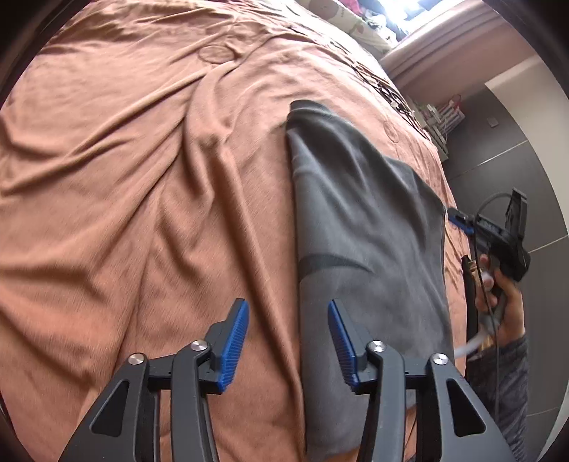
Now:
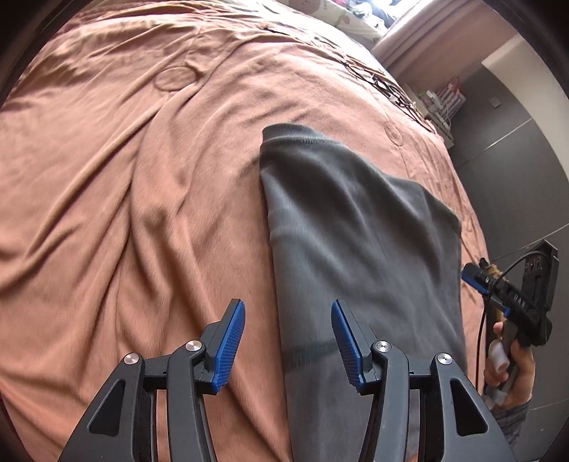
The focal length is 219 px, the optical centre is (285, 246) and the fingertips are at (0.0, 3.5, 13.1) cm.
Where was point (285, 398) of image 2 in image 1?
[300, 306]
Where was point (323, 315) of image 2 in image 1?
[333, 234]
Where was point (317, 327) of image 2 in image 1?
[329, 243]
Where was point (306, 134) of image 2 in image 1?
[324, 110]
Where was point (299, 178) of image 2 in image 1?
[318, 138]
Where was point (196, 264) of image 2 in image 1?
[238, 177]
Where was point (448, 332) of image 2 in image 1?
[434, 296]
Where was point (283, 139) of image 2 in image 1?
[307, 110]
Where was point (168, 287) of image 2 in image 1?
[212, 190]
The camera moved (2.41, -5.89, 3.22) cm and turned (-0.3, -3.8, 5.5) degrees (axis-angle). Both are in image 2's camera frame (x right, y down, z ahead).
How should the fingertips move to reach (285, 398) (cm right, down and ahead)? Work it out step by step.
Same point in image 1: (300, 306)
Lens distortion: too large to triangulate
Estimated depth ≈ 12.3 cm
Right of the camera ≈ 0.0 cm
Down from the camera ≈ 10.4 cm
From the fingertips = (right, down, depth) − fingertips = (0.0, 10.4, 12.3) − (0.0, 3.5, 13.1) = (0.0, 6.9, -0.8) cm
Between the fingers? no
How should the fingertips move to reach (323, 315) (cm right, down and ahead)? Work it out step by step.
Same point in image 1: (333, 234)
Lens distortion: small
Corrected for the turn = (333, 234) rotated by (0.3, 3.8, -5.5) degrees = (347, 227)
Shift in y = 227 − 315 = -88 px
Pixels from centre = 227 − 246 = -19 px
Depth = (focal length × move down − pixels from centre × move ahead) / shift = (219 × (-5.89) − (-19) × 3.22) / (-88) = (-1289.91 − (-61.18)) / (-88) = -1228.73 / (-88) = 14.0 cm
Right of the camera ≈ 2.5 cm
Down from the camera ≈ 4.6 cm
From the fingertips = (right, down, depth) − fingertips = (2.5, 4.6, 14.0) − (0.0, 3.5, 13.1) = (2.5, 1.1, 0.9) cm
Between the fingers? maybe
